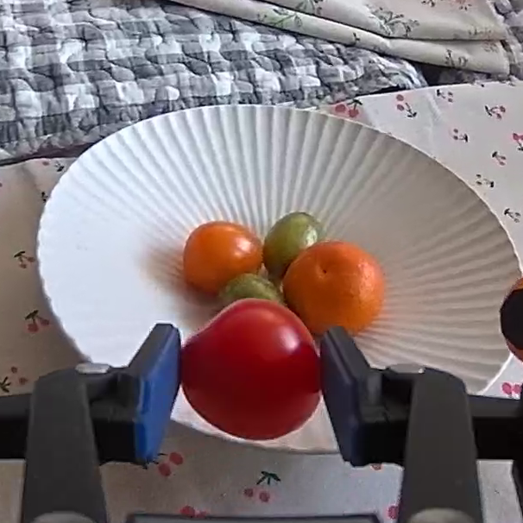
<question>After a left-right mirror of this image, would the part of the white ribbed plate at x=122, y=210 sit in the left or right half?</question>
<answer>right</answer>
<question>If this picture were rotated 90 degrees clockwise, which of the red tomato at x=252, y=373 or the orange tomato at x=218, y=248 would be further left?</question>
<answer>the red tomato</answer>
